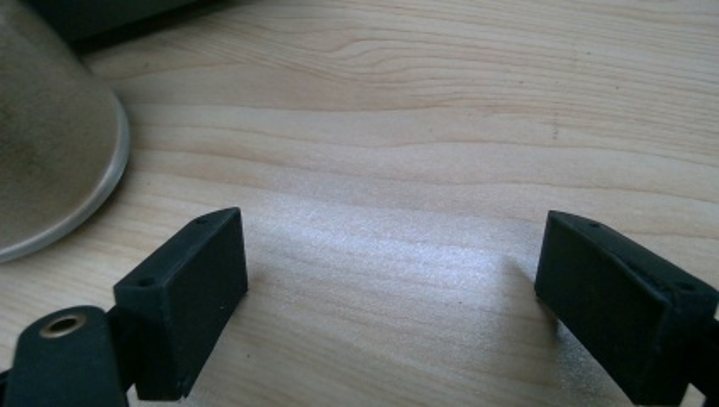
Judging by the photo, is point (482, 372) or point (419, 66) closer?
point (482, 372)

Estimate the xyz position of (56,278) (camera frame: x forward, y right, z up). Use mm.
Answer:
(137, -113, -28)

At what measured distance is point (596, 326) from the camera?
0.078m

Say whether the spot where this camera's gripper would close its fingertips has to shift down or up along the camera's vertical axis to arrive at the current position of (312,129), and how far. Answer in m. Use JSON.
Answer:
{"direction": "up", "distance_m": 0.039}

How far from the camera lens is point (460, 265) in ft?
0.434

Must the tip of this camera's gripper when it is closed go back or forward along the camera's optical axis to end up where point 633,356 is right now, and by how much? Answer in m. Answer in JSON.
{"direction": "back", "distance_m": 0.044}

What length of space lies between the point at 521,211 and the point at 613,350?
7.4 cm

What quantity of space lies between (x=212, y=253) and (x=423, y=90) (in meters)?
0.129

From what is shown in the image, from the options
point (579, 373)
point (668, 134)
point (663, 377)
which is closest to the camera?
point (663, 377)

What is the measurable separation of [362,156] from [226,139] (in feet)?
0.202

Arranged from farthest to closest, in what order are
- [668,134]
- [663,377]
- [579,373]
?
[668,134], [579,373], [663,377]

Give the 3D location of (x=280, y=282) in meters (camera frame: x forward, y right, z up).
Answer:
(0.132, -0.028, -0.028)

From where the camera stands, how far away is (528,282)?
128 mm

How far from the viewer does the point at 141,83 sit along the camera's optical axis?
0.600ft

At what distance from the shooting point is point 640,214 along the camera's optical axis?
13.9 cm

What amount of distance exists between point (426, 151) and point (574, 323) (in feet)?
0.290

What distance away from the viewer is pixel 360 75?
179 millimetres

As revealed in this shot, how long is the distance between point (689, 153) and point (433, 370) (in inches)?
5.49

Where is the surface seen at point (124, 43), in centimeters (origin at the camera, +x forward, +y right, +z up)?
(19.8, -12.7, 8.7)

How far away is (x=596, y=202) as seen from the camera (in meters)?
0.142

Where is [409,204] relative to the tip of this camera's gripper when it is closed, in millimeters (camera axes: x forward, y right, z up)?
(32, 11, 6)

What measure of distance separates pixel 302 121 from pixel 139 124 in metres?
0.077

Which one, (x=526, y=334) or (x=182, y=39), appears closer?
(x=526, y=334)

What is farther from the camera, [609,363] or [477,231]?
[477,231]

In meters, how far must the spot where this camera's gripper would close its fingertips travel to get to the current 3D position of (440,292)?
0.035

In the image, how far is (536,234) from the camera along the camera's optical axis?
5.39 inches

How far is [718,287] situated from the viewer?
12.3 centimetres
